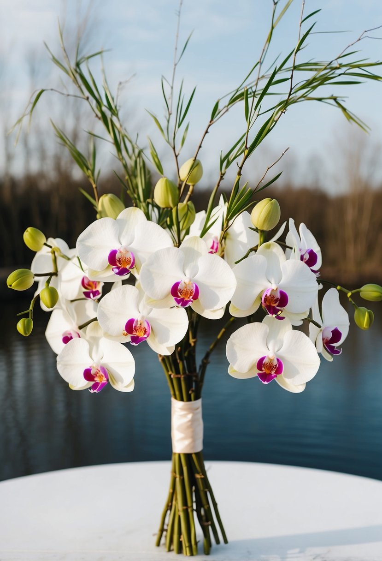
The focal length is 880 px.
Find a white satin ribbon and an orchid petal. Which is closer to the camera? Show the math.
White satin ribbon: pixel (186, 426), depth ≈ 99.3 cm
Orchid petal: pixel (214, 282), depth ≈ 85.5 cm
Depths: 85.5 < 99.3
Answer: orchid petal
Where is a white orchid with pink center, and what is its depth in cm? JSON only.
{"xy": [187, 278], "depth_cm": 85.5}
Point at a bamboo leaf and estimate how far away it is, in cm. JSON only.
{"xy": [186, 109], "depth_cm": 95.3}
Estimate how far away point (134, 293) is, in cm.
88.2
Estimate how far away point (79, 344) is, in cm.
93.8
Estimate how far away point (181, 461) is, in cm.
99.6
